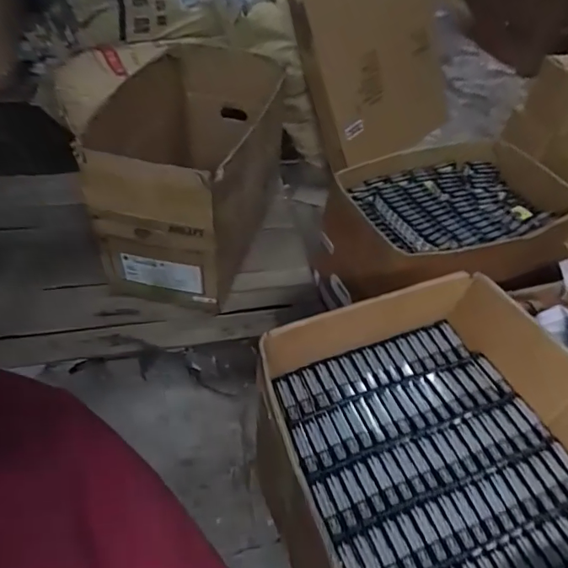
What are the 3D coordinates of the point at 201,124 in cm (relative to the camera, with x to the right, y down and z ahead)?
(-28.1, -54.7, 171.5)

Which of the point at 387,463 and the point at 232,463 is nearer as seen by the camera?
the point at 387,463

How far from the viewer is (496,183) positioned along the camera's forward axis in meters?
1.45

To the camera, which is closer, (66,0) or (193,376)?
(193,376)

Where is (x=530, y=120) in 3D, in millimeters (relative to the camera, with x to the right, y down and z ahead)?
(769, -509, 1562)

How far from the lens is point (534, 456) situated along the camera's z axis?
26.17 inches

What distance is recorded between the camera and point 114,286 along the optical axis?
1.39m

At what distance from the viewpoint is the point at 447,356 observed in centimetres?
75.2

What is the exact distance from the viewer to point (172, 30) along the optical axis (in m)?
1.92

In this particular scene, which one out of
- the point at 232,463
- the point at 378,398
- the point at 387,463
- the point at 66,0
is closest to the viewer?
the point at 387,463

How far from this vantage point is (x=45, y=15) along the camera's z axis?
203.4cm

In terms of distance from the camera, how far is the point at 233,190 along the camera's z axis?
47.67 inches

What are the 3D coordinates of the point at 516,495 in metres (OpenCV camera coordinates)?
(0.293, 0.266, 0.632)

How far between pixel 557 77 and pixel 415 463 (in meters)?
1.31

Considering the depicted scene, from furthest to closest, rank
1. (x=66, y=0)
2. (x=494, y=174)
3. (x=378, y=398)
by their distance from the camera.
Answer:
(x=66, y=0), (x=494, y=174), (x=378, y=398)

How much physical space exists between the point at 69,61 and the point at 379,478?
1948 millimetres

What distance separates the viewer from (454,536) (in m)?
0.59

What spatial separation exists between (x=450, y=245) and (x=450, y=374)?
0.55 meters

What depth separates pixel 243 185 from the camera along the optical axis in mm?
1253

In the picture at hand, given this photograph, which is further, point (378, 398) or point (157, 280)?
point (157, 280)

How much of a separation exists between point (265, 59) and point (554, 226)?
0.90 meters

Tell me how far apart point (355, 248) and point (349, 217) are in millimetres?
82

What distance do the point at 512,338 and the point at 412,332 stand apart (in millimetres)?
141
